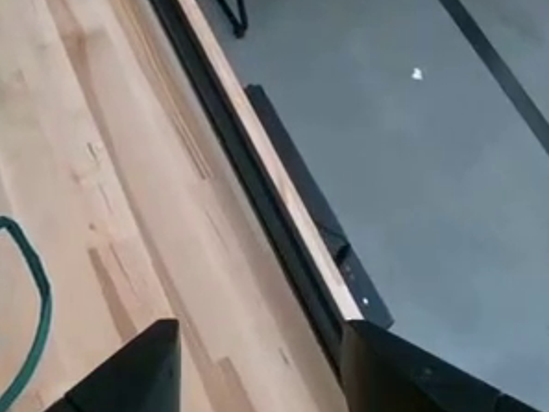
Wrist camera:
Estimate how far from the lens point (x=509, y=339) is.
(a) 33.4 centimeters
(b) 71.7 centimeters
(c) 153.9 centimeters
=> c
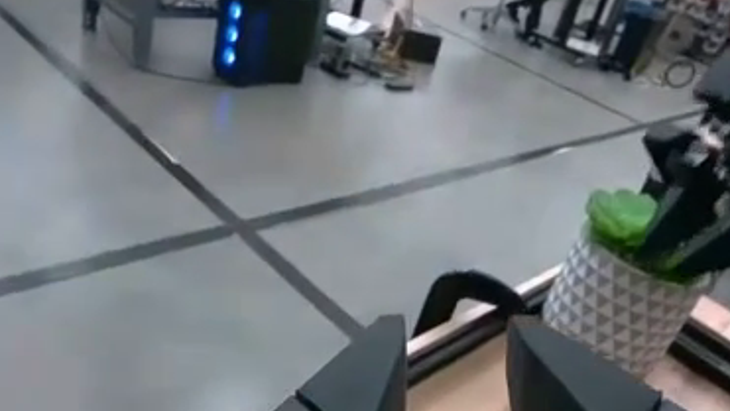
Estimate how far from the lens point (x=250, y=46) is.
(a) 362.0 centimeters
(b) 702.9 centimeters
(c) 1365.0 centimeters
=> a
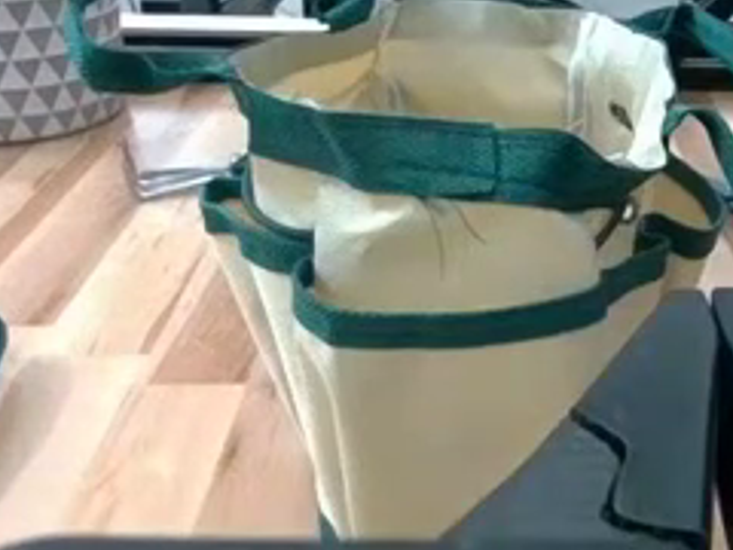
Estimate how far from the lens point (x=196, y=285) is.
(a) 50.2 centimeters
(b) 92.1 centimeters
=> a
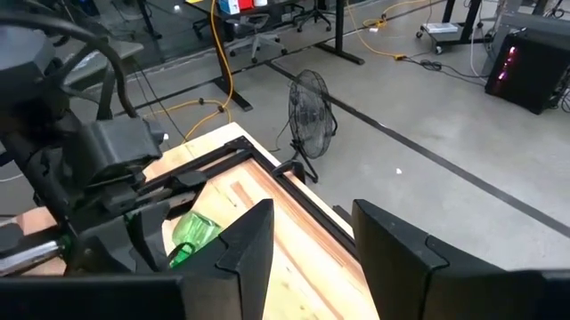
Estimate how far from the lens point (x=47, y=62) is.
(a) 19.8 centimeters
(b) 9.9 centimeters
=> a
